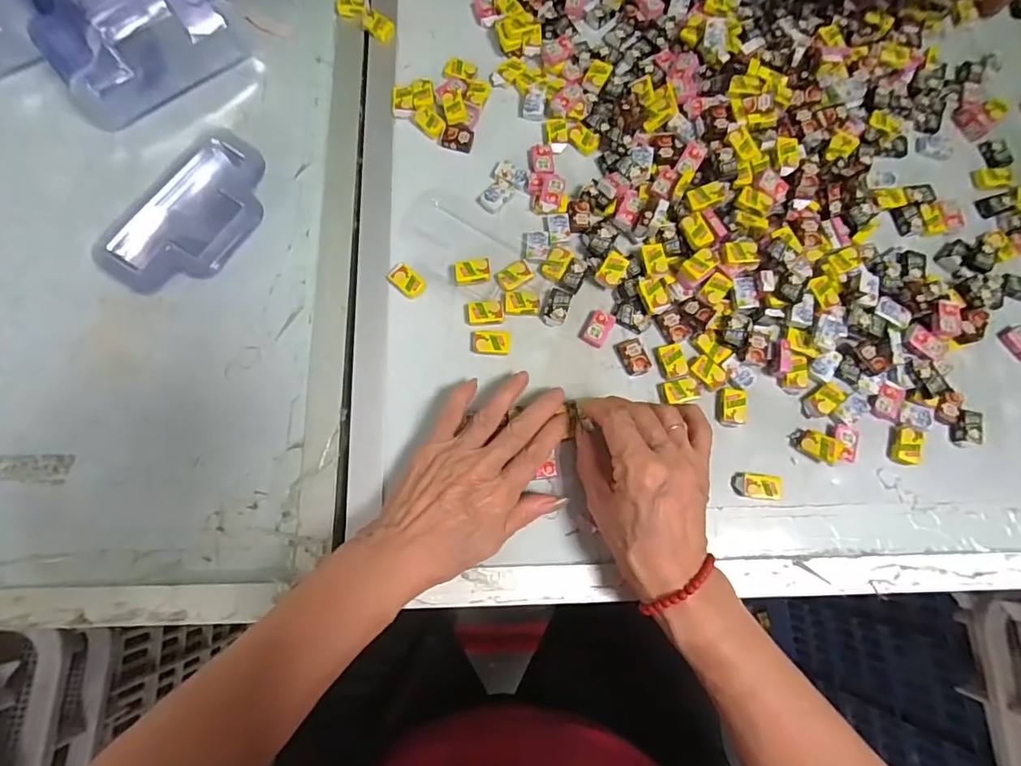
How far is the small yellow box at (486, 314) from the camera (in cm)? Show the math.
Edge pixels: (465, 315), (503, 311)
True size ≈ 2.9 cm
Apparent size = sqrt((503 - 465)^2 + (315 - 311)^2) = 38 px
Focal length ≈ 510 px
Distance = focal length * true size / apparent size = 510 * 2.9 / 38 = 38.9 cm
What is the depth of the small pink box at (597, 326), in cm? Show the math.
Edge pixels: (605, 312), (589, 345)
True size ≈ 2.8 cm
Apparent size = sqrt((605 - 589)^2 + (345 - 312)^2) = 37 px
Distance = focal length * true size / apparent size = 510 * 2.8 / 37 = 38.6 cm
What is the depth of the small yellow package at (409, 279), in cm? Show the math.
Edge pixels: (392, 268), (421, 294)
True size ≈ 2.9 cm
Apparent size = sqrt((421 - 392)^2 + (294 - 268)^2) = 39 px
Distance = focal length * true size / apparent size = 510 * 2.9 / 39 = 37.9 cm
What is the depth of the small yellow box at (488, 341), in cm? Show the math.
Edge pixels: (471, 342), (510, 343)
True size ≈ 3.0 cm
Apparent size = sqrt((510 - 471)^2 + (343 - 342)^2) = 39 px
Distance = focal length * true size / apparent size = 510 * 3.0 / 39 = 39.2 cm
